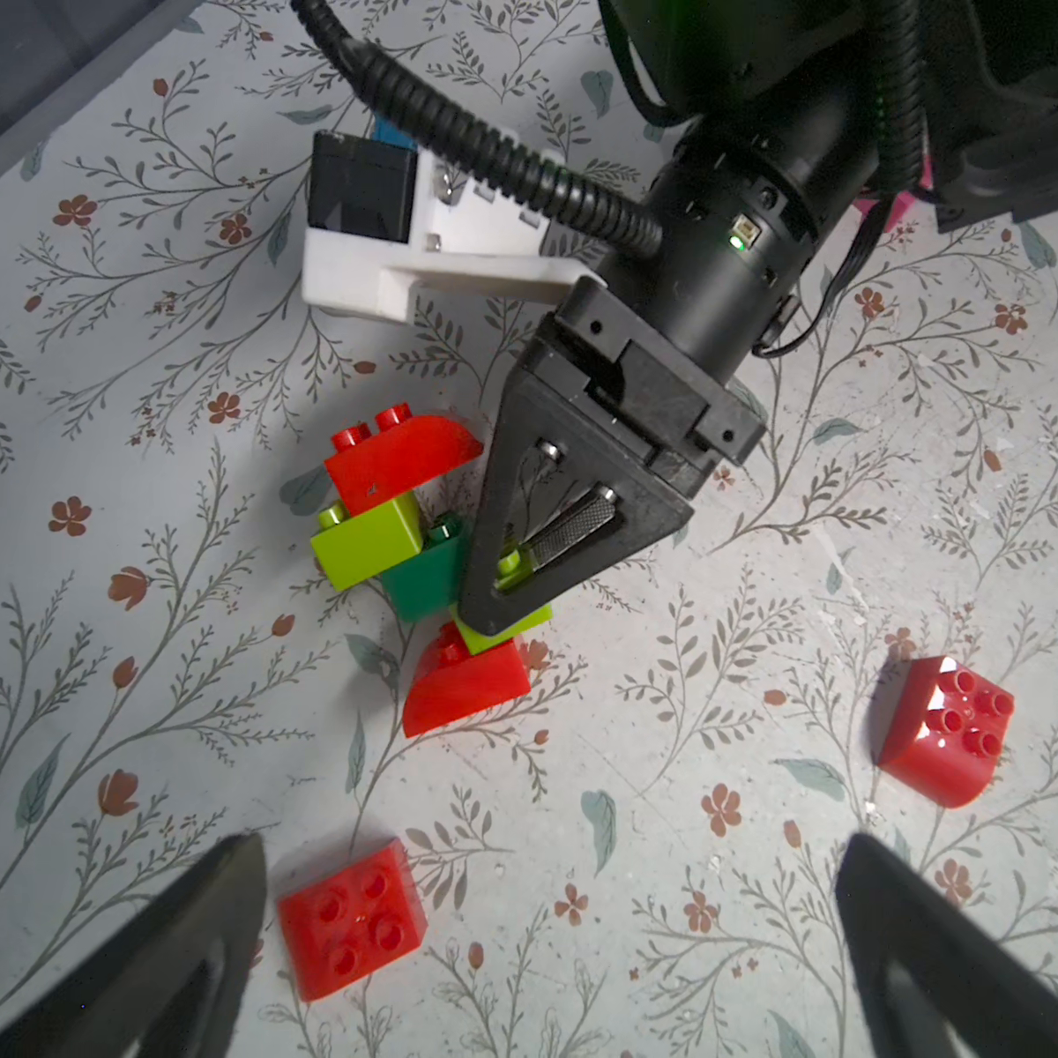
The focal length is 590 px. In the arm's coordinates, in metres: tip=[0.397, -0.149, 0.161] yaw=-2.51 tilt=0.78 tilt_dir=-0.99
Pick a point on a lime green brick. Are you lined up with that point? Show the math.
Lime green brick: at (360, 545)
Where the gripper would land if lowered straight down: (523, 783)
Gap right in the image ≈ -0.055 m
Gap up in the image ≈ 0.072 m
Image right, in the arm's axes = (cos(yaw), sin(yaw)) = (cos(-2.51), sin(-2.51)) = (-0.807, -0.590)
Image up, in the arm's axes = (-sin(yaw), cos(yaw)) = (0.590, -0.807)
Move = gap right × image right + gap up × image up = -0.055 × (-0.807, -0.590) + 0.072 × (0.590, -0.807) = (0.087, -0.026) m
New position = tip + move = (0.397, -0.149) + (0.087, -0.026) = (0.484, -0.175) m
Distance to move = √(0.087² + (-0.026)²) = 0.091 m
Lined up (within 0.02 m)? 0.091 ≥ 0.02, so no
